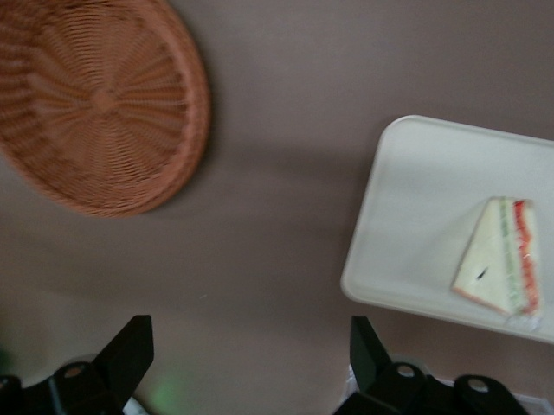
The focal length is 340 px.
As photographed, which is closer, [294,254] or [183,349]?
[294,254]

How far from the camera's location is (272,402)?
592 millimetres

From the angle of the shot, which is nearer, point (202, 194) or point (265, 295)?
point (202, 194)

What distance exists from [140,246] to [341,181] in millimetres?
316

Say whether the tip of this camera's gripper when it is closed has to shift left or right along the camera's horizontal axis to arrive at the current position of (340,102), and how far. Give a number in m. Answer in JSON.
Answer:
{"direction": "right", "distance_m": 0.086}

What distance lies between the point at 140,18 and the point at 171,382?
0.580 metres

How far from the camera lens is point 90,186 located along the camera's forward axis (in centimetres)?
46.1

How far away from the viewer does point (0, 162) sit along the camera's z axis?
1.609 feet

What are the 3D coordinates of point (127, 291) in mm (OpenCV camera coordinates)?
(-248, 131, 547)

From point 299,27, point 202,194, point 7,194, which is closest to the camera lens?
point 299,27

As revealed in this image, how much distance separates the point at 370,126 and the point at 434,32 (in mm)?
118

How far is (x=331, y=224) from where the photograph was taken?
1.511 feet

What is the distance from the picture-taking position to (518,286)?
0.443 meters

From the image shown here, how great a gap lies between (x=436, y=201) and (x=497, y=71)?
0.161 meters

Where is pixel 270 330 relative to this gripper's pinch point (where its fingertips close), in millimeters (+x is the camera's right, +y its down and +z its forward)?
(-2, 138, 373)

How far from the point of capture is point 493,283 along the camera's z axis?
0.452 meters

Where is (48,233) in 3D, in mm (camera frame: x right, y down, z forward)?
(-363, 33, 526)

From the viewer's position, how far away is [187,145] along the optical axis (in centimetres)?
40.3

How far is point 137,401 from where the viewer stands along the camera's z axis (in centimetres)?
63.4

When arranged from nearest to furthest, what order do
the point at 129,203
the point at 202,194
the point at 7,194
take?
the point at 129,203 < the point at 202,194 < the point at 7,194

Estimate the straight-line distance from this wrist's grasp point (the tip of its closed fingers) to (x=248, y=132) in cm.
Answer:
30.9

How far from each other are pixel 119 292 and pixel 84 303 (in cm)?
7.6

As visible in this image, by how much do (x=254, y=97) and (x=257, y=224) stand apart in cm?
17.0

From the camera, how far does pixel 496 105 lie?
38.4cm

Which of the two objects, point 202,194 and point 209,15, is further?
point 202,194

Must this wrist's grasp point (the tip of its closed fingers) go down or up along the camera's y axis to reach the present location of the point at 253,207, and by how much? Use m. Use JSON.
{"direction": "up", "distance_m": 0.058}

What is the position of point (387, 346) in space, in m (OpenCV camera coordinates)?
(0.168, 0.209, 0.519)
